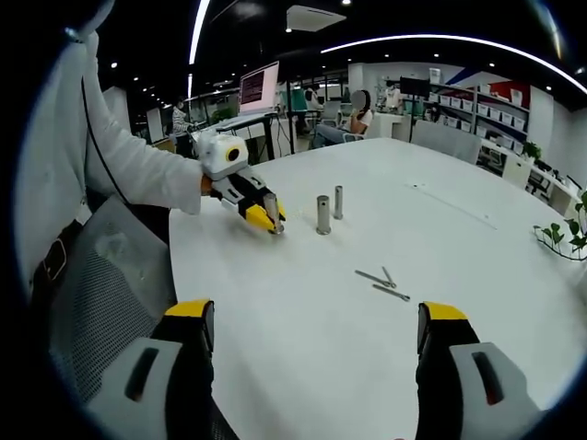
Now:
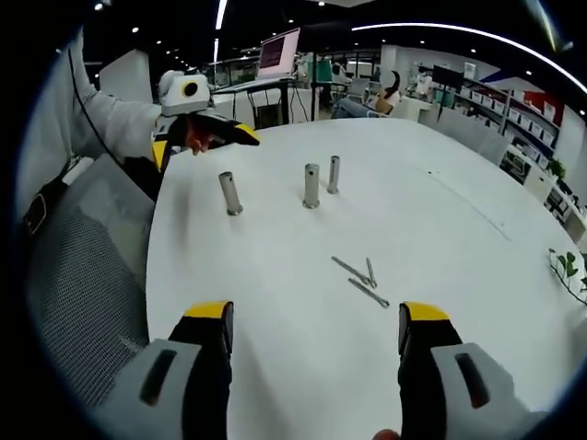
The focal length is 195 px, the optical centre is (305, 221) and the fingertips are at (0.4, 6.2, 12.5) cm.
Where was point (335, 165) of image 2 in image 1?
[339, 194]
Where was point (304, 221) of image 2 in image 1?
[322, 246]
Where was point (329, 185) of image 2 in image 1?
[335, 212]
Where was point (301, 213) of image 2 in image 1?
[317, 239]
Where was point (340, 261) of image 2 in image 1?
[362, 273]
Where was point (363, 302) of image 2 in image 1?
[388, 301]
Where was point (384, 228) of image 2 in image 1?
[390, 241]
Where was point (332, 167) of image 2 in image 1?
[336, 196]
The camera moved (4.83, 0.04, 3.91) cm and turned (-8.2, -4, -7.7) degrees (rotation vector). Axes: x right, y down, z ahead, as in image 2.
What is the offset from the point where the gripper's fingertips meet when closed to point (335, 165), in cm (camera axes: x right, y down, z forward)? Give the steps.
In image 1: (339, 194)
Lens distortion: small
Corrected for the turn = (339, 194) rotated by (8.2, 4, 7.7) degrees = (360, 170)
Parallax in x = 360 − 335 = 25 px
Pixels from centre = 360 − 305 = 55 px
Depth = (focal length × move right − pixels from centre × move ahead) ÷ parallax = (195 × 4.83 − 55 × 3.91) ÷ 25 = (941.85 − 215.05) ÷ 25 = 726.8 ÷ 25 = 29.1 cm
Right of the camera ≈ 4.6 cm
Down from the camera ≈ -8.7 cm
From the fingertips = (right, down, depth) − fingertips = (4.6, -8.7, 29.1) − (0.4, 6.2, 12.5) = (4.2, -14.9, 16.6) cm
Would the fingertips close on that exact spot? no
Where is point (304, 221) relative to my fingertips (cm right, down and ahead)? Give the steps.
In image 1: (322, 246)
Lens distortion: small
Corrected for the turn = (322, 246) rotated by (8.2, 4, 7.7) degrees = (334, 221)
Parallax in x = 334 − 304 = 30 px
Pixels from centre = 334 − 305 = 29 px
Depth = (focal length × move right − pixels from centre × move ahead) ÷ parallax = (195 × 4.83 − 29 × 3.91) ÷ 30 = (941.85 − 113.39) ÷ 30 = 828.46 ÷ 30 = 27.6 cm
Right of the camera = (x − centre x) × depth ÷ focal length = (304 − 305) × 27.6 ÷ 195 = -0.1 cm
Down from the camera = (y − centre y) × depth ÷ focal length = (221 − 221) × 27.6 ÷ 195 = 0.0 cm
From the fingertips = (right, down, depth) − fingertips = (-0.1, 0.0, 27.6) − (0.4, 6.2, 12.5) = (-0.5, -6.2, 15.1) cm
Would the fingertips close on that exact spot? no
